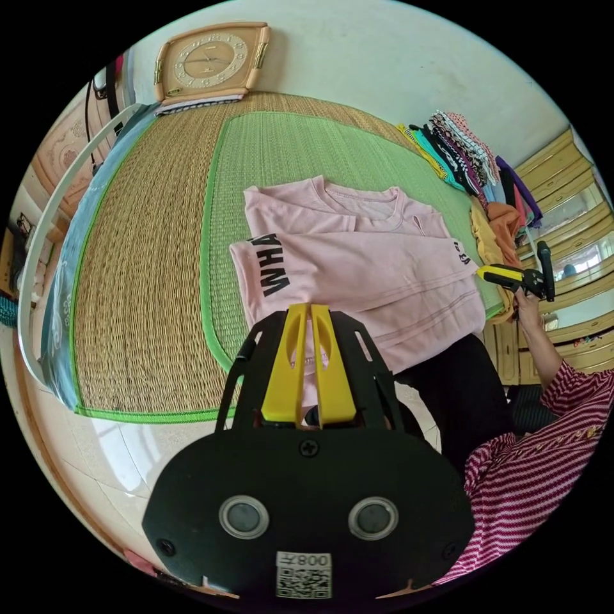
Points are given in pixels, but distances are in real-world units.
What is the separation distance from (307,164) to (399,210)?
0.24 meters

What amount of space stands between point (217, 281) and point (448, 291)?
1.521ft

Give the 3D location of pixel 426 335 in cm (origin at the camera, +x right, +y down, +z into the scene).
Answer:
(21.6, 4.1, 28.9)

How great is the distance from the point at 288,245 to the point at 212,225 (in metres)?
0.13

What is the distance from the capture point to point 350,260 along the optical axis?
10.95 inches

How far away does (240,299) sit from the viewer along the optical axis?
22.4cm

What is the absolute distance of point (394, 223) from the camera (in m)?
0.34

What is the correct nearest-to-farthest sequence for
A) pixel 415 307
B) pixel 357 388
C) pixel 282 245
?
pixel 357 388 → pixel 282 245 → pixel 415 307

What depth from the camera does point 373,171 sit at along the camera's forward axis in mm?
381

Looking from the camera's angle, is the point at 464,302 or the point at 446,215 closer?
the point at 464,302

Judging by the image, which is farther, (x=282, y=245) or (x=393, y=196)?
(x=393, y=196)

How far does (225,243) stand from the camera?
234 millimetres

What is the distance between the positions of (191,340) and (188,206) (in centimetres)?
22.0

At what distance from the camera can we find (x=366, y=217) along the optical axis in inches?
12.62

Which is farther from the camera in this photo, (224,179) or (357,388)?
(224,179)

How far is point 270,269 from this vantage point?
0.23 metres

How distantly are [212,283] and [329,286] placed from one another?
0.16 m

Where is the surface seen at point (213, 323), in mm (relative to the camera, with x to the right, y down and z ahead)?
(-120, 14, 208)

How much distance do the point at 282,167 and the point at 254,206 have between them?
0.15m

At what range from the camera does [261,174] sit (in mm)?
278

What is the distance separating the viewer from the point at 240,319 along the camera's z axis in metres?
0.22

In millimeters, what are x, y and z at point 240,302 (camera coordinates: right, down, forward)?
(-90, -14, 223)

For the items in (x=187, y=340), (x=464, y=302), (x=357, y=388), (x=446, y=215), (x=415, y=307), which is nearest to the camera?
(x=357, y=388)
